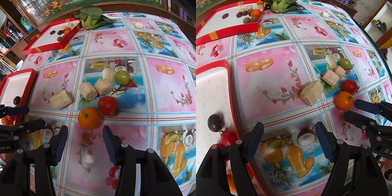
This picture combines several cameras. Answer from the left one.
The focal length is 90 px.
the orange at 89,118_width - 3.4 cm.
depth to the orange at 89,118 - 12.7 cm.
